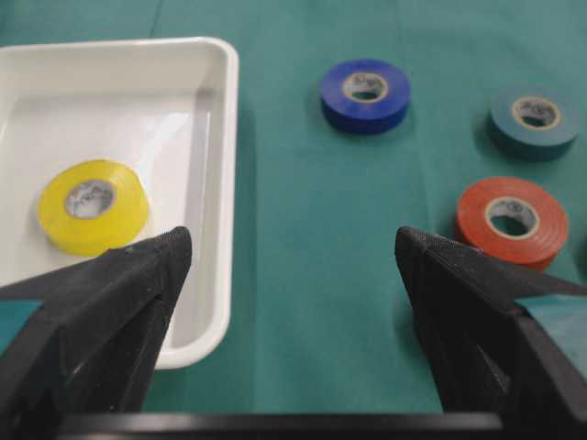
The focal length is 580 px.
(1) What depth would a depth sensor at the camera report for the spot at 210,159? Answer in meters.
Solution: 0.461 meters.
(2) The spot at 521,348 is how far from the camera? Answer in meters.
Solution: 0.094 meters.
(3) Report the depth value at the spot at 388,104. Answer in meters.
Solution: 0.473 meters.
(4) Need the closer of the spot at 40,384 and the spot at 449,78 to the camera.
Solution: The spot at 40,384.
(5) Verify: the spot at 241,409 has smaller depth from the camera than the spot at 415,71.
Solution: Yes.
